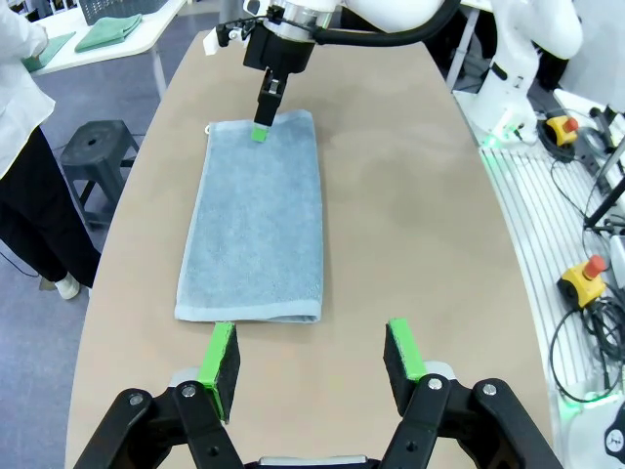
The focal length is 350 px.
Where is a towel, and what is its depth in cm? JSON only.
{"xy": [252, 263], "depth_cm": 43.9}
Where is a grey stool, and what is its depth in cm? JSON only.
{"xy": [92, 158], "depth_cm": 116.2}
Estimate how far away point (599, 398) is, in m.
0.43
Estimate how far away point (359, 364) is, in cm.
37.9
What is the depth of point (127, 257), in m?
0.43
